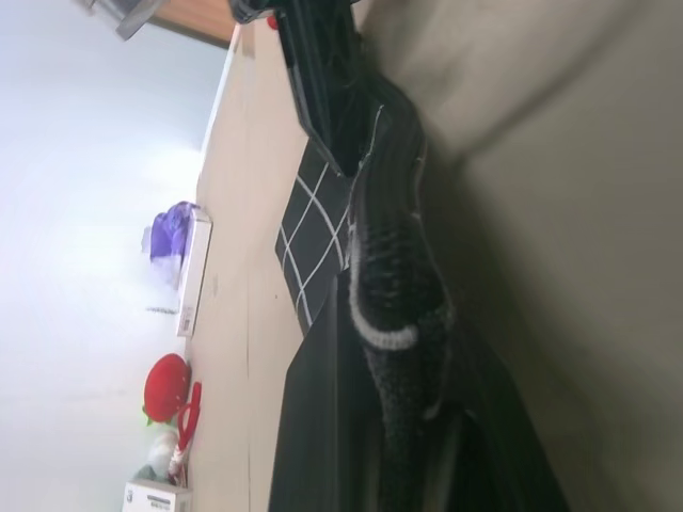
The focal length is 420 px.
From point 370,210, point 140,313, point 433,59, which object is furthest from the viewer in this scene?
point 140,313

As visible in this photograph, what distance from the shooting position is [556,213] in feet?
0.311

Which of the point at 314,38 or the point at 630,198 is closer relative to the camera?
the point at 630,198

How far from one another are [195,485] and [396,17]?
476 mm

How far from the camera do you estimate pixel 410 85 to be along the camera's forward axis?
6.27 inches

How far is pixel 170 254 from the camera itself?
67.9cm

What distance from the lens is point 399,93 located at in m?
0.160

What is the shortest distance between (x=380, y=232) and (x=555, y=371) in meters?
0.055

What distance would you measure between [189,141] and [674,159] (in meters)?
0.965

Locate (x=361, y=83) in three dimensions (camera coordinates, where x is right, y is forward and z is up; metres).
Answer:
(0.009, 0.164, 0.069)

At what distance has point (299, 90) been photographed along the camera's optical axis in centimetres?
16.4

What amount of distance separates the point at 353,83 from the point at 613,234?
0.113m

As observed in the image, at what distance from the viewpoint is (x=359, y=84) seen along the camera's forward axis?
0.537 ft

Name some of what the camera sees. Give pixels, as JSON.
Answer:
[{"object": "black zipper pull cord", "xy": [390, 321]}]

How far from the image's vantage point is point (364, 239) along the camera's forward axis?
6.3cm

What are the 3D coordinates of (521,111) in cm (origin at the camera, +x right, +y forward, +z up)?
(4.8, 10.9, 3.9)

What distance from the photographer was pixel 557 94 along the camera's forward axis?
0.099 m
